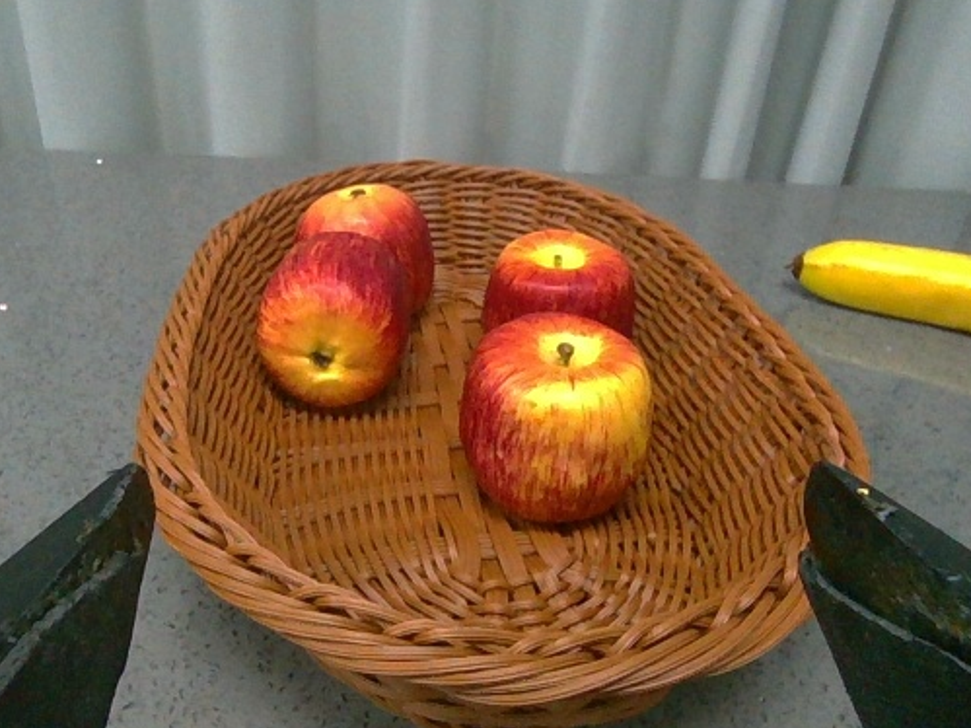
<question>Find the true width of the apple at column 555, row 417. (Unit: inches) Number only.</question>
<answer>2.6</answer>
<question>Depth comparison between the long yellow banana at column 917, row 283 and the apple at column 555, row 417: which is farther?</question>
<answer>long yellow banana</answer>
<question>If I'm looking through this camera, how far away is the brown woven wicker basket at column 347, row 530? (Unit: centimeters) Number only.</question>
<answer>27.5</answer>
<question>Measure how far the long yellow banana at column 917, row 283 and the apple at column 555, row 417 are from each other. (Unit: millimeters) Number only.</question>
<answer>309</answer>
